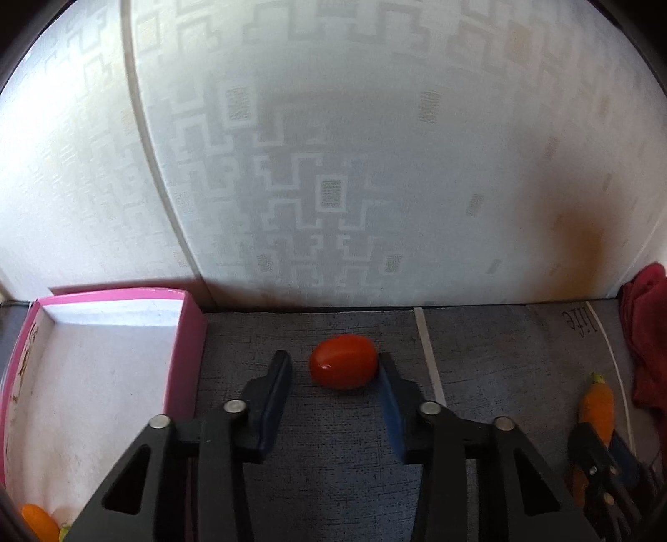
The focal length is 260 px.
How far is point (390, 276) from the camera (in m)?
0.123
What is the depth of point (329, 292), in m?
0.131
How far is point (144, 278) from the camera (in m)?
0.117
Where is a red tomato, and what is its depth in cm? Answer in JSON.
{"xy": [344, 362], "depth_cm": 10.6}
